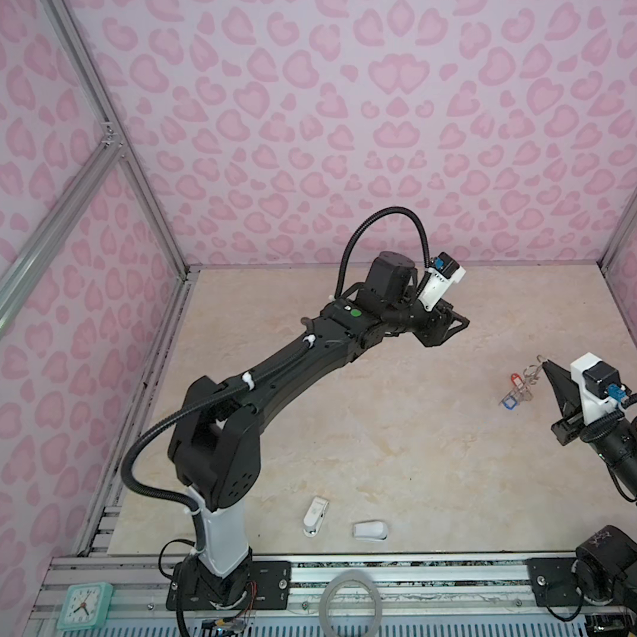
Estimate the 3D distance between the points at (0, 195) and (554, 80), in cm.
99.8
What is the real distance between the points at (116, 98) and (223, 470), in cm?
81.8
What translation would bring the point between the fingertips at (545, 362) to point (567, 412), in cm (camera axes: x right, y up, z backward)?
1.3, -6.3, 4.3
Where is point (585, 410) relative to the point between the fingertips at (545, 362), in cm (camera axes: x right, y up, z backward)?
0.9, -4.6, 10.1
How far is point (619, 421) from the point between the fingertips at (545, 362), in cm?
12.5
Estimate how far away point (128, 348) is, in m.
1.025
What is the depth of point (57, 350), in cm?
79.5
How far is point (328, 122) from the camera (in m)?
0.956
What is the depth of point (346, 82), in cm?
89.6
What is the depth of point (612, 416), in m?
0.507
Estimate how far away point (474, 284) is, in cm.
118.9
